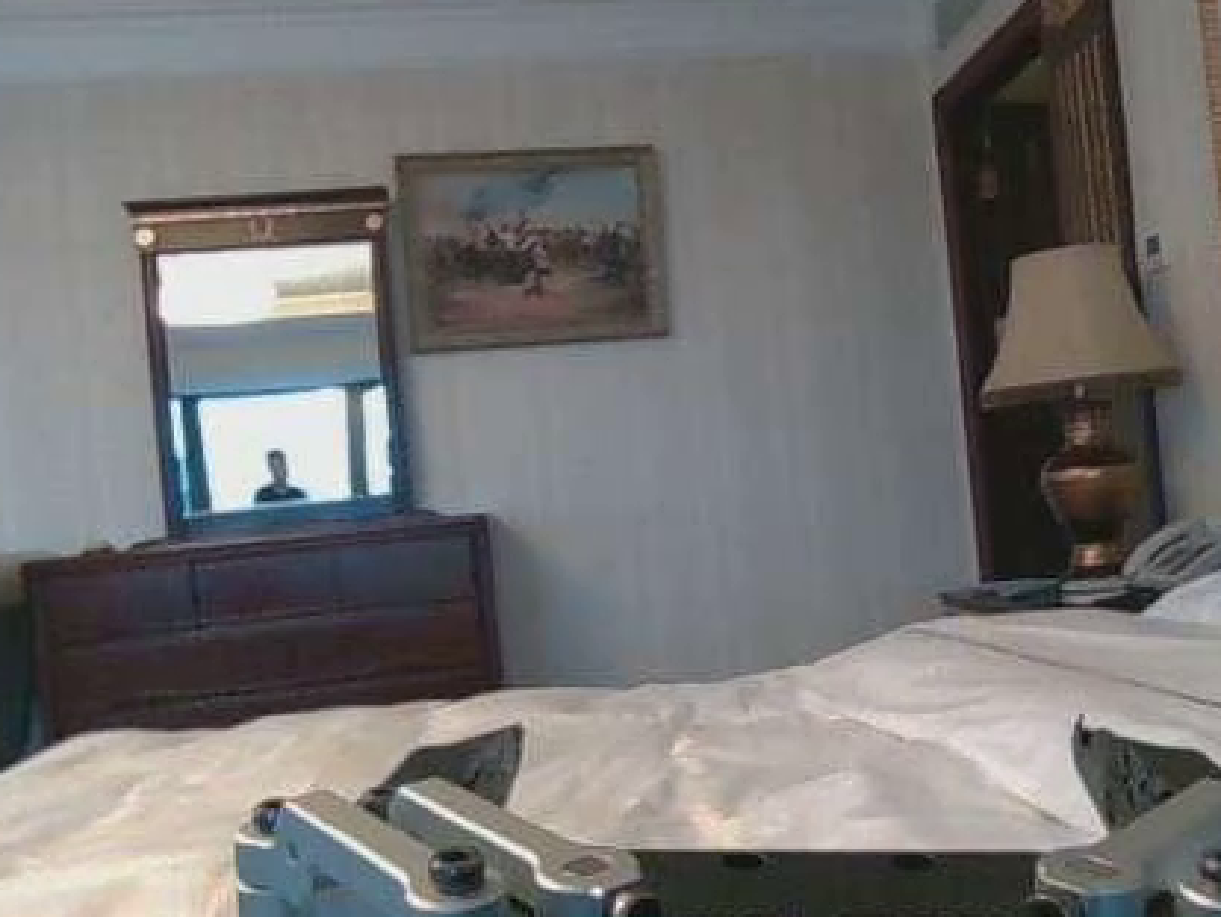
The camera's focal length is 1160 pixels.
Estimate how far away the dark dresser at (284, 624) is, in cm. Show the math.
Real size ~ 114.0 cm
Opposite edges: (34, 652), (494, 602)
Size in pixels = sqrt((494 - 34)**2 + (652 - 602)**2) = 463 px
Depth = focal length * real size / size in pixels = 1160 * 114.0 / 463 = 285.6 cm
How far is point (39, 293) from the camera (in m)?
3.314
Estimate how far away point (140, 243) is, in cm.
333.3
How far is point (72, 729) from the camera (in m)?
2.885
